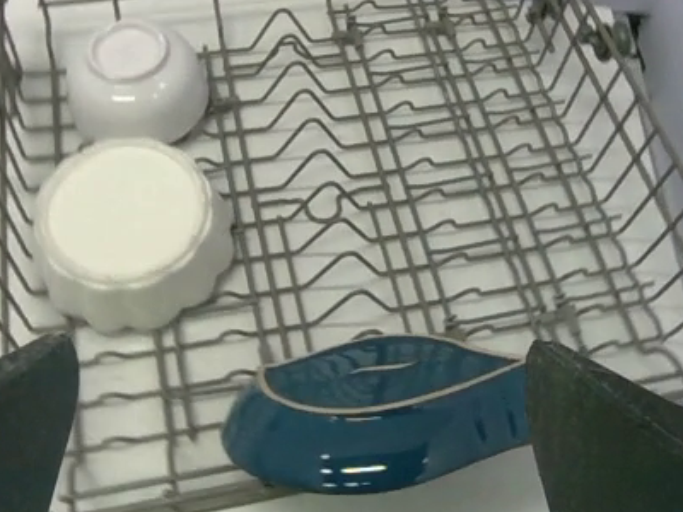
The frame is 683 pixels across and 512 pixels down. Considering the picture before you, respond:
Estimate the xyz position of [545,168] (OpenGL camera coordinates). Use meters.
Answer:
(0.161, 0.070, -0.596)

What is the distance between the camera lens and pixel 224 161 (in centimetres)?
56.8

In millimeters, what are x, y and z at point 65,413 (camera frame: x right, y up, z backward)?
(-53, -30, -141)

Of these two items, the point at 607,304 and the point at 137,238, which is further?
the point at 607,304

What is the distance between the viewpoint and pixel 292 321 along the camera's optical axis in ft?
1.68

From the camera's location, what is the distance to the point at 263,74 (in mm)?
621

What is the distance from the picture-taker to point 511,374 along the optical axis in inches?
15.41

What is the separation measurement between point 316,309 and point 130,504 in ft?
0.58

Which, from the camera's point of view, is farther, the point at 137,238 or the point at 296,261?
the point at 296,261

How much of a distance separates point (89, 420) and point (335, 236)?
214 millimetres

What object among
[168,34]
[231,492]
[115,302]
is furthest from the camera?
[168,34]

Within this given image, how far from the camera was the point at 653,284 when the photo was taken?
0.54 metres

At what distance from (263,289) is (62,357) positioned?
0.38 metres

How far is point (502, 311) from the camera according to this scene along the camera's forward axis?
530mm

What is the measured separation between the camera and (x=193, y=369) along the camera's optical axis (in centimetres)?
48.8

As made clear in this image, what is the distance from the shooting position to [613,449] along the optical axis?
10.7 centimetres

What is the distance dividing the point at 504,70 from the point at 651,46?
0.19m

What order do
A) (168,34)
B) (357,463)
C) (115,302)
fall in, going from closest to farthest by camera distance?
(357,463)
(115,302)
(168,34)

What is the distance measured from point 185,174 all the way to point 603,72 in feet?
1.22

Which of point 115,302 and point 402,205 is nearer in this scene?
point 115,302

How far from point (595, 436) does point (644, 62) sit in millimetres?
710

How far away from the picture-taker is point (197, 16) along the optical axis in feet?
2.12

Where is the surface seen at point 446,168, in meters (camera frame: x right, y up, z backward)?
(0.082, 0.069, -0.589)
